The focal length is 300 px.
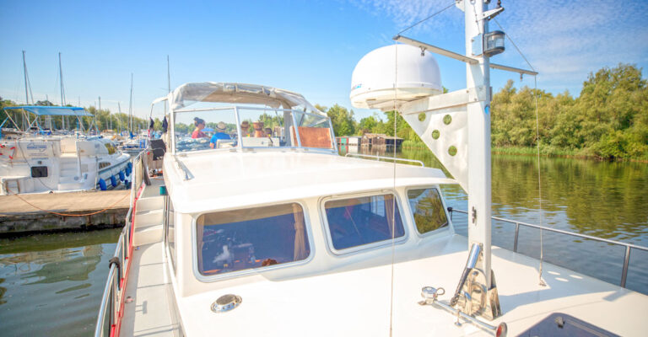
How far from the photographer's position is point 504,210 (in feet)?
42.9

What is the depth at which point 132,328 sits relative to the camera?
3006 millimetres

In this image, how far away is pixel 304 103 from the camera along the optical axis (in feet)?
22.3

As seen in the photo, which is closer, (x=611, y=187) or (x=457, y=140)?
(x=457, y=140)

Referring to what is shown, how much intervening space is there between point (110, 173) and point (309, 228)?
775 inches

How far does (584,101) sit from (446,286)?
181 ft

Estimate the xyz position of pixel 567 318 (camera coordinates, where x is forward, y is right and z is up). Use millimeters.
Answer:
(2406, 1951, -1207)

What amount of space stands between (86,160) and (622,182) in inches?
1267

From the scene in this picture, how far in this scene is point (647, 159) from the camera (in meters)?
33.1

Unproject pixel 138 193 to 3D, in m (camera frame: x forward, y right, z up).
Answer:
(7.19, -4.43, -0.60)

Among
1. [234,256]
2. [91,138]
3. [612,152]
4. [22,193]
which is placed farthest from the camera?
[612,152]

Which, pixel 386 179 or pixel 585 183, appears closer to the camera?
pixel 386 179

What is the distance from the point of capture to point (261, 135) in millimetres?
6074

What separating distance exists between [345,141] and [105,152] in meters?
62.1

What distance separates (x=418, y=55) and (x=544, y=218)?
12284 millimetres

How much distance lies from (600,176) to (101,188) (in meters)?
33.2

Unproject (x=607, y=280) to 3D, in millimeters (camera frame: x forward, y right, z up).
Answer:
(7117, 6710, -2650)

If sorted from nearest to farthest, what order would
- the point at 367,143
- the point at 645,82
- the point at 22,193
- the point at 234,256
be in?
the point at 234,256 < the point at 22,193 < the point at 645,82 < the point at 367,143

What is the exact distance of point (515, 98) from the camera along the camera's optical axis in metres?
48.5

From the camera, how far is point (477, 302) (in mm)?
2385

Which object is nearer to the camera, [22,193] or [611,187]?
[22,193]

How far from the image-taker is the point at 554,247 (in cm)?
894

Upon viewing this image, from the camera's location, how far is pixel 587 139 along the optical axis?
3869cm
